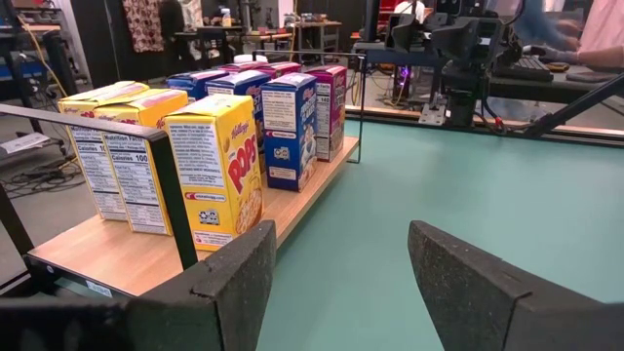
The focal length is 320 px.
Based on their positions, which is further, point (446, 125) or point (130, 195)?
point (446, 125)

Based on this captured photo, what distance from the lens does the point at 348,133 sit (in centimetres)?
67.8

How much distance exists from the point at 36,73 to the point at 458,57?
3852 mm

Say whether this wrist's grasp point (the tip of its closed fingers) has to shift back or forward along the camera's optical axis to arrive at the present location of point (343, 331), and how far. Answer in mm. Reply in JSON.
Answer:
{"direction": "forward", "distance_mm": 150}

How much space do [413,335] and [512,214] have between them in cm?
24.4

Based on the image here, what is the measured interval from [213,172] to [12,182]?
3.138m

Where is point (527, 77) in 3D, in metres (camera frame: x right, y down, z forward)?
(0.637, -0.303, 0.934)

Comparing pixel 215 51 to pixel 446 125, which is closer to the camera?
pixel 446 125

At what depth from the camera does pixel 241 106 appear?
25.8 cm

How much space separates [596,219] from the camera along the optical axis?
1.291ft

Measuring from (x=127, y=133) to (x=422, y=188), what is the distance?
15.89 inches

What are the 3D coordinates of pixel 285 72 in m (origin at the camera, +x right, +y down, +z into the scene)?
(-0.041, -0.148, 0.440)

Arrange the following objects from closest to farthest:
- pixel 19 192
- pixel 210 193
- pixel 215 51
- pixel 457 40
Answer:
pixel 210 193, pixel 457 40, pixel 19 192, pixel 215 51

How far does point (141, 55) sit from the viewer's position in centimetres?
448.3

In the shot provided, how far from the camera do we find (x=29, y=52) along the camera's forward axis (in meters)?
2.935

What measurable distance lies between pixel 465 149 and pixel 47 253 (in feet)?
2.041

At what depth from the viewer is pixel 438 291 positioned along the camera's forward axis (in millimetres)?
85

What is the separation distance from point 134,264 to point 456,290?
10.58 inches

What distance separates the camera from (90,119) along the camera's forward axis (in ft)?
0.590

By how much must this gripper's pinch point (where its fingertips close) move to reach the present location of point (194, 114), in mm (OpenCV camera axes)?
(-97, -65, 117)

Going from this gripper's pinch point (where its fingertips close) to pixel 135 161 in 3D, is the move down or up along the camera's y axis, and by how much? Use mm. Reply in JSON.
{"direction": "up", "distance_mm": 34}

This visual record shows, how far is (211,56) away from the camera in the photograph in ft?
13.375

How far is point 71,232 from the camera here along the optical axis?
0.303 meters

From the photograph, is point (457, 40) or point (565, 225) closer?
point (565, 225)

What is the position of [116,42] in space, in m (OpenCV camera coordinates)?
(-2.794, -1.924, 4.403)

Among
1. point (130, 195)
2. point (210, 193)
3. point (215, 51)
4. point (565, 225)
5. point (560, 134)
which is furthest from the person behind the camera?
point (215, 51)

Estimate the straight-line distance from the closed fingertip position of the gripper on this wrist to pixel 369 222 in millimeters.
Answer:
292
